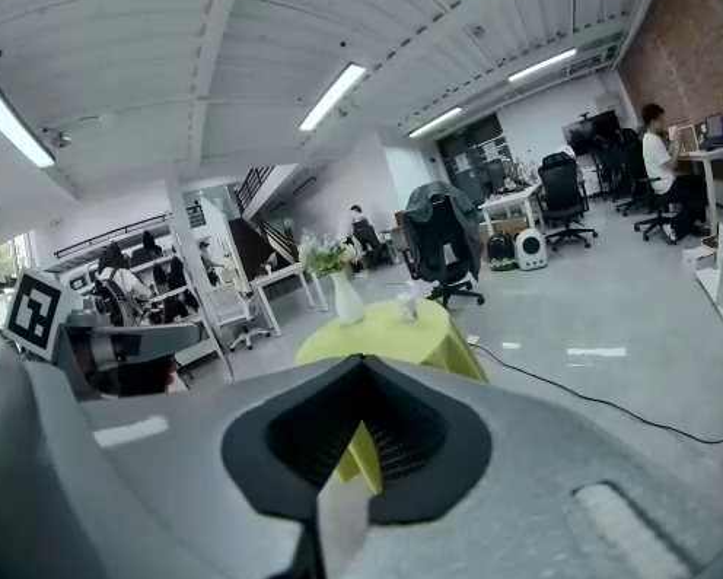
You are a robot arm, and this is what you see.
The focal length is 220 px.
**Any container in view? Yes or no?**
Yes.

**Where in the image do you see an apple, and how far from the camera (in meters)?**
Not visible.

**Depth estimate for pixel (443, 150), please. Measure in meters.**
4.33

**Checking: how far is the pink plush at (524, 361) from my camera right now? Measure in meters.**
Pink plush not visible.

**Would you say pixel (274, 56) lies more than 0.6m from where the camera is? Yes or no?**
Yes.

